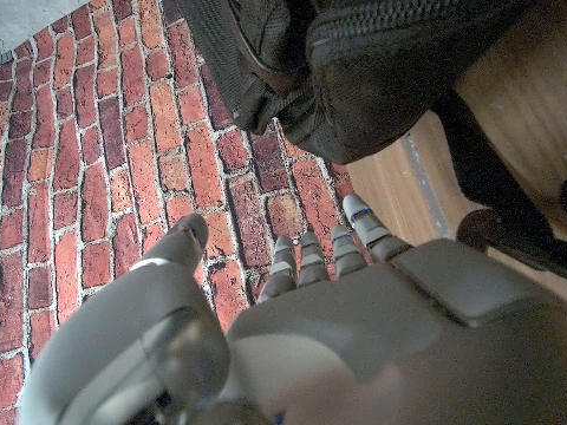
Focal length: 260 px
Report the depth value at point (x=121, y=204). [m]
Seen from the camera, point (x=121, y=204) lies at a depth of 0.571 metres.

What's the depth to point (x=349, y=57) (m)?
In this image, the depth of point (x=349, y=57) is roughly 0.086 metres.

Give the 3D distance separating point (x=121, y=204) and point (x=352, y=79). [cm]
The 3D distance between point (x=121, y=204) and point (x=352, y=79) comes to 61.4 centimetres.

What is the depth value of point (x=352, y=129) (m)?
The camera sees point (x=352, y=129) at a depth of 0.133 metres.

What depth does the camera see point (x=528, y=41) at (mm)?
The camera is separated from point (x=528, y=41) by 124 millimetres.

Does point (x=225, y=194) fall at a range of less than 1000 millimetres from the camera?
yes

